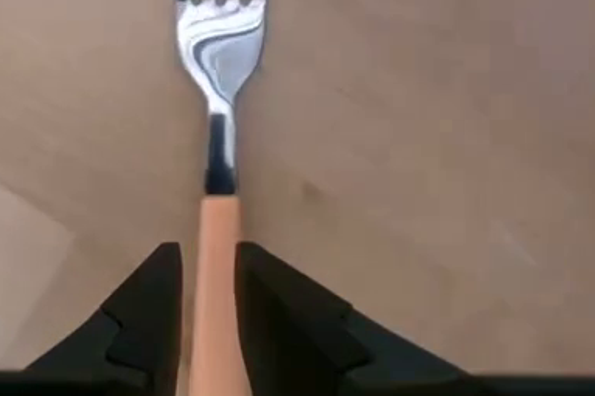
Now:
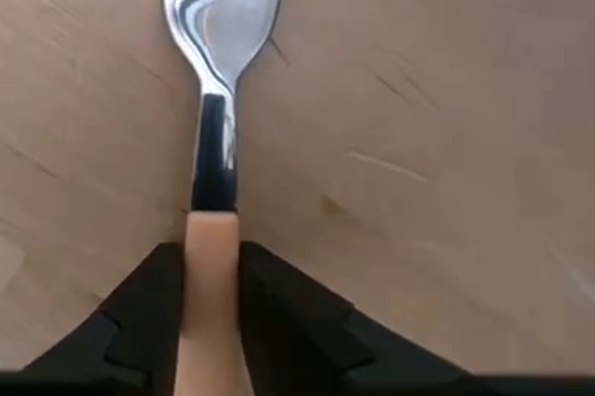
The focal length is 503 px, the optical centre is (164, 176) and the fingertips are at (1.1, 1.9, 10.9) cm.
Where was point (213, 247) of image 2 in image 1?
[222, 226]
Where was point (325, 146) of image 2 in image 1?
[304, 143]
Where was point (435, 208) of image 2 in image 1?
[394, 191]
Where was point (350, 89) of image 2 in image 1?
[322, 100]
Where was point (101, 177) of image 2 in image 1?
[133, 173]
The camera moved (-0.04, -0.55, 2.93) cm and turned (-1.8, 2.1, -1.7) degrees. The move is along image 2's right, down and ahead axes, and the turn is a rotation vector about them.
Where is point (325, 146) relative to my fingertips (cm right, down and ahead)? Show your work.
Match in image 1: (304, 143)
Lens distortion: small
Corrected for the turn = (304, 143) rotated by (1.8, -2.1, 1.7) degrees = (286, 131)
Shift in x = 286 - 325 = -39 px
Pixels from centre = 286 - 164 = 122 px
Depth = (focal length * move right - pixels from centre * move ahead) / shift = (503 * (-0.04) - 122 * 2.93) / (-39) = (-20.12 - 357.46) / (-39) = -377.58 / (-39) = 9.7 cm
Right of the camera = (x - centre x) * depth / focal length = (325 - 164) * 9.7 / 503 = 3.1 cm
Down from the camera = (y - centre y) * depth / focal length = (146 - 176) * 9.7 / 503 = -0.6 cm
Offset = (right, down, depth) - fingertips = (3.1, -0.6, 9.7) - (1.1, 1.9, 10.9) = (2.0, -2.5, -1.2) cm
Would the fingertips close on that exact spot? no
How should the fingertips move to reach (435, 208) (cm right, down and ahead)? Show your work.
Match in image 1: (394, 191)
Lens distortion: small
Corrected for the turn = (394, 191) rotated by (1.8, -2.1, 1.7) degrees = (372, 182)
Shift in x = 372 - 435 = -63 px
Pixels from centre = 372 - 164 = 208 px
Depth = (focal length * move right - pixels from centre * move ahead) / shift = (503 * (-0.04) - 208 * 2.93) / (-63) = (-20.12 - 609.44) / (-63) = -629.56 / (-63) = 10.0 cm
Right of the camera = (x - centre x) * depth / focal length = (435 - 164) * 10.0 / 503 = 5.4 cm
Down from the camera = (y - centre y) * depth / focal length = (208 - 176) * 10.0 / 503 = 0.6 cm
Offset = (right, down, depth) - fingertips = (5.4, 0.6, 10.0) - (1.1, 1.9, 10.9) = (4.3, -1.3, -0.9) cm
Would the fingertips close on that exact spot? maybe
